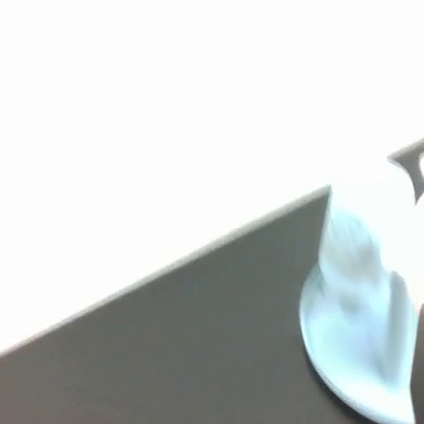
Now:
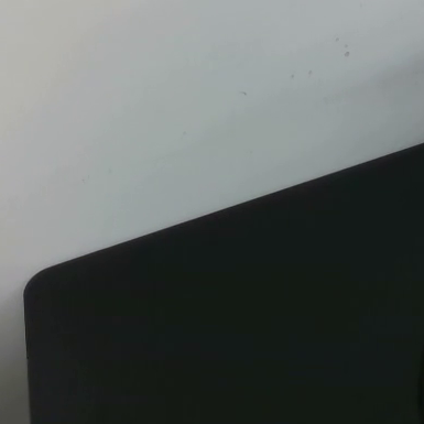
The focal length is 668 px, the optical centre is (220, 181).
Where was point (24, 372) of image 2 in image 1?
out of view
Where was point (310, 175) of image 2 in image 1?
[127, 280]
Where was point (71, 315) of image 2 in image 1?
out of view
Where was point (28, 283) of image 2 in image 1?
out of view
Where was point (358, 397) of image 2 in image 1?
out of view
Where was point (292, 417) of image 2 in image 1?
out of view
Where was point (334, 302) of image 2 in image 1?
out of view
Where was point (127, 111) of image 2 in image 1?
out of view
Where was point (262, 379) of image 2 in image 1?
out of view
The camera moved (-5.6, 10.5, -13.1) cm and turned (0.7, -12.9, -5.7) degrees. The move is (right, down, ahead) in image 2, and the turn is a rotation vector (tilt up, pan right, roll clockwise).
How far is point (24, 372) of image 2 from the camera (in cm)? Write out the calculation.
In image 1: out of view, so can't triangulate
Estimated depth ≈ 79.8 cm
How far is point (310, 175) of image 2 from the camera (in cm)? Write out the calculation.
In image 1: (127, 280)
Lens distortion: small
Without the rotation = (127, 280) rotated by (-0.7, 12.9, 5.7) degrees = (268, 285)
Disparity in y = 285 - 175 = 110 px
Pixels from centre = 285 - 181 = 104 px
Depth = (focal length × move down - pixels from centre × move ahead) / disparity = (668 × 10.5 - 104 × (-13.1)) / 110 = (7014 - (-1362.4)) / 110 = 8376.4 / 110 = 76.1 cm
